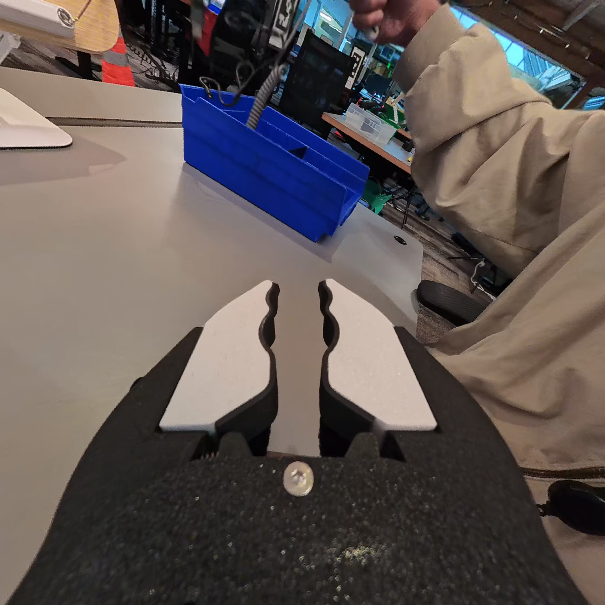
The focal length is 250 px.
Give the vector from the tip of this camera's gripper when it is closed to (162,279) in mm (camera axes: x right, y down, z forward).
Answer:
(-135, -12, 105)

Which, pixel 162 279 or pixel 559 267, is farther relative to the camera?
pixel 559 267

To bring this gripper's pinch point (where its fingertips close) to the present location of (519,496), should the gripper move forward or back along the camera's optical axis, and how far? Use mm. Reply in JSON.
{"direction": "back", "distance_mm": 93}

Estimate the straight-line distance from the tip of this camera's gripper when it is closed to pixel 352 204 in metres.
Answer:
0.385

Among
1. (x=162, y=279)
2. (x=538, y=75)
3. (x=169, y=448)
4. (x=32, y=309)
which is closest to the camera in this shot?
(x=169, y=448)

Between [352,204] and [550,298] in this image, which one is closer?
[550,298]

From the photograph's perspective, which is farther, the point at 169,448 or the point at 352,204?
the point at 352,204

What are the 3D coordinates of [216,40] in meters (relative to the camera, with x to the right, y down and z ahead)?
(-0.731, -2.227, 2.160)

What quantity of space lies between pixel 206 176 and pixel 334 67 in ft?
7.626

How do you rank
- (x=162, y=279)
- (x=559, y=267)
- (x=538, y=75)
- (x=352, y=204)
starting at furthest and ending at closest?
(x=538, y=75) → (x=352, y=204) → (x=559, y=267) → (x=162, y=279)

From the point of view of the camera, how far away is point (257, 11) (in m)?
2.148

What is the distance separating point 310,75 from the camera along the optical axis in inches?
81.37

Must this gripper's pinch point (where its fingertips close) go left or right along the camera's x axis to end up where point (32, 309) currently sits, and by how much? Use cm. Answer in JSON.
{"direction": "left", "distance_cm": 19.4}

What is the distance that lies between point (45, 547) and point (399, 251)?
0.588 meters

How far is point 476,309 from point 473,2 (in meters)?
7.513

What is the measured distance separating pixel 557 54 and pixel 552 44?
0.196m

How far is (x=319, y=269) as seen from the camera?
37.7cm

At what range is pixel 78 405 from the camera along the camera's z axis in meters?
0.158

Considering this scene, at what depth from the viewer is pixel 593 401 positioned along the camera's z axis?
21.5 centimetres

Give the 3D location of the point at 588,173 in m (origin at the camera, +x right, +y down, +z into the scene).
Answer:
(0.312, -0.141, 0.278)

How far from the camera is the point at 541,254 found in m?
0.292

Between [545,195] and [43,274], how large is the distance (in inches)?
21.22

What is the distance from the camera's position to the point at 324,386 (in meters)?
0.072

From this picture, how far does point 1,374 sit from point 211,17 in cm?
316.8

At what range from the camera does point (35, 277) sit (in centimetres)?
20.1

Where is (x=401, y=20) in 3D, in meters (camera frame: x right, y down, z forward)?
(0.148, -0.422, 0.380)

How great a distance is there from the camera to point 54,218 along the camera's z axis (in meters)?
0.245
